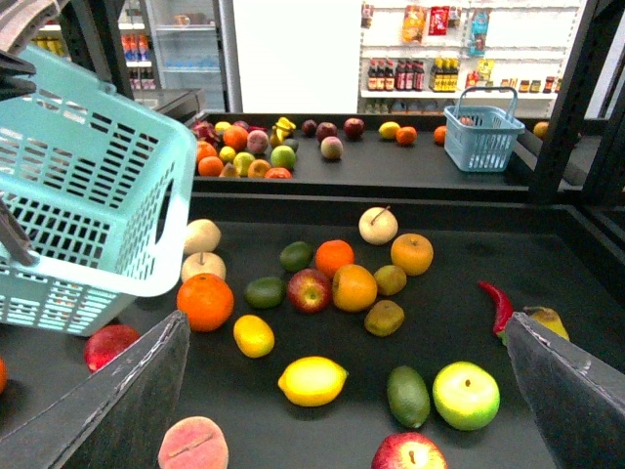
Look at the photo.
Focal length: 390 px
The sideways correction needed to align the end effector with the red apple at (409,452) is 10.0 cm right.
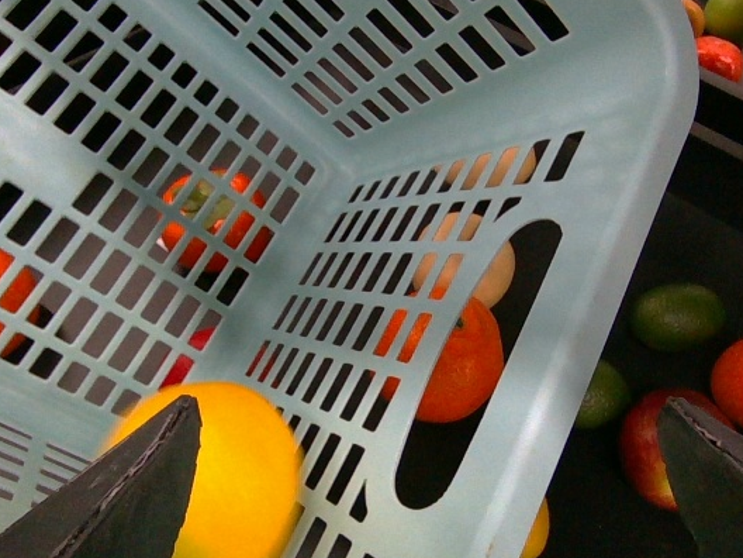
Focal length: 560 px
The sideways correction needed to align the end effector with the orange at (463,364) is 4.9 cm right.
